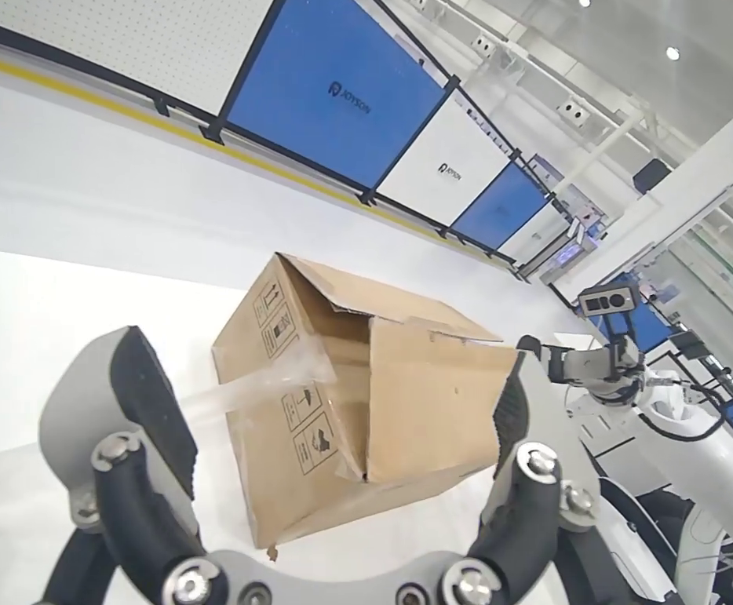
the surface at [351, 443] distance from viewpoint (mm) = 267
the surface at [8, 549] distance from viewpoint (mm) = 210
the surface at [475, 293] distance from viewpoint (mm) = 3951
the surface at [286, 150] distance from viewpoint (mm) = 2716
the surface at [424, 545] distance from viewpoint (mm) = 449
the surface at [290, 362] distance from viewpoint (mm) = 322
